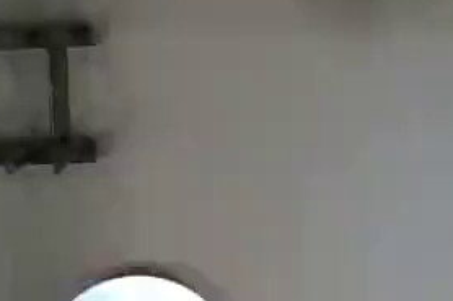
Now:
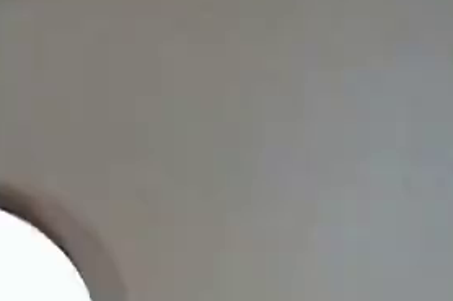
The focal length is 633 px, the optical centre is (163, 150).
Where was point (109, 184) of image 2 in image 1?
[225, 249]
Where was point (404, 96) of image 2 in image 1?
[402, 154]
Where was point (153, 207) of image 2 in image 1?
[256, 258]
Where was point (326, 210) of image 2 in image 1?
[370, 238]
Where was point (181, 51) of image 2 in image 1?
[255, 154]
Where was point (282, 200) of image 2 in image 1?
[339, 237]
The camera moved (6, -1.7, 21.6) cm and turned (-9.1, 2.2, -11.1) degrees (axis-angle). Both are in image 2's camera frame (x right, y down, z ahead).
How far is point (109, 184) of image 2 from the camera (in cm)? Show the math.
In image 1: (225, 249)
Lens distortion: small
Without the rotation = (225, 249) rotated by (9.1, -2.2, 11.1) degrees = (190, 156)
Parallax in x = 190 - 109 = 81 px
Pixels from centre = 190 - 163 = 27 px
Depth = (focal length * move right - pixels from centre * move ahead) / parallax = (633 * 6 - 27 * 21.6) / 81 = (3798 - 583.2) / 81 = 3214.8 / 81 = 39.7 cm
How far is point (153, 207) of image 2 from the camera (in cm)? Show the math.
In image 1: (256, 258)
Lens distortion: small
Without the rotation = (256, 258) rotated by (9.1, -2.2, 11.1) degrees = (218, 170)
Parallax in x = 218 - 153 = 65 px
Pixels from centre = 218 - 163 = 55 px
Depth = (focal length * move right - pixels from centre * move ahead) / parallax = (633 * 6 - 55 * 21.6) / 65 = (3798 - 1188) / 65 = 2610 / 65 = 40.2 cm
